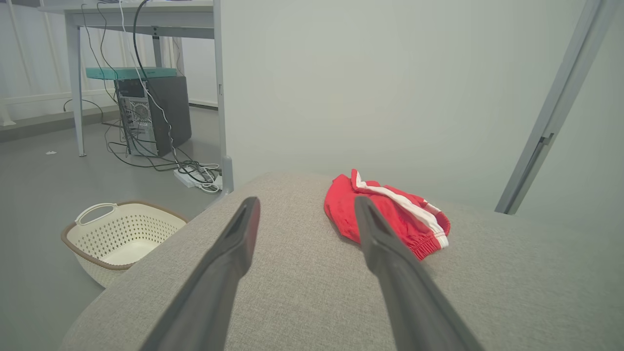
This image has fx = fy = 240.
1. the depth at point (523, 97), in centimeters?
62.4
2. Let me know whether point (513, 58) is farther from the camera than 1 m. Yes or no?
no
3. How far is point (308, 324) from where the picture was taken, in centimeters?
23.0
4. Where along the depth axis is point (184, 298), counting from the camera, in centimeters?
6.1
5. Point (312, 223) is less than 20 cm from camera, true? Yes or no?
no
